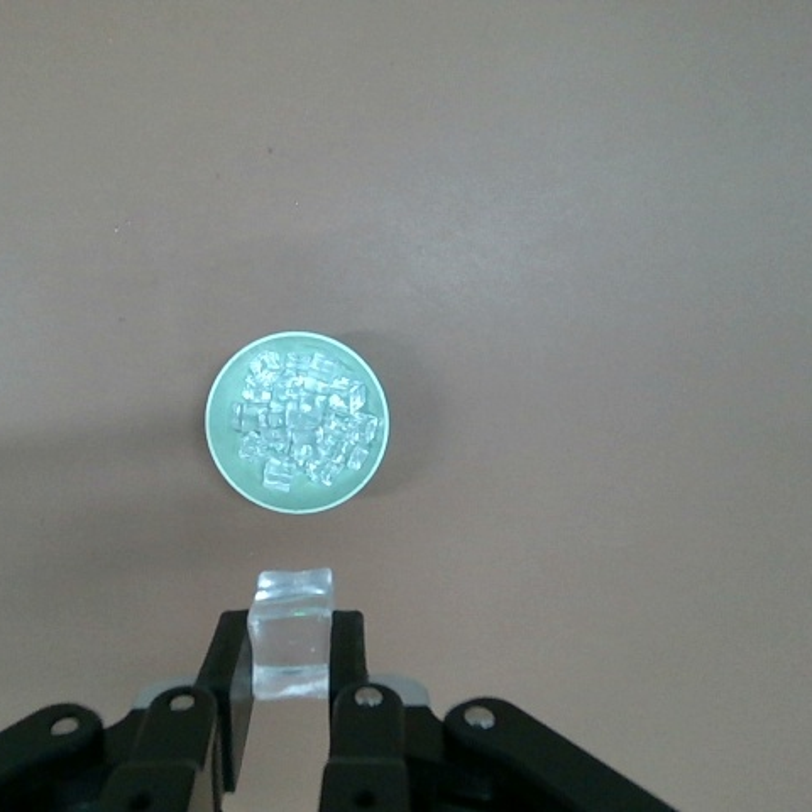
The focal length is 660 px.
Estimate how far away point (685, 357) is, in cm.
51.0
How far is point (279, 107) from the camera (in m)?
0.499
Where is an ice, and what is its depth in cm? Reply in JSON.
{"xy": [290, 618], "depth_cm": 14.6}
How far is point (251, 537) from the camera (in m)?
0.546
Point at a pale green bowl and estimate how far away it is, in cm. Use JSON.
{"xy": [308, 498], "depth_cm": 50.5}
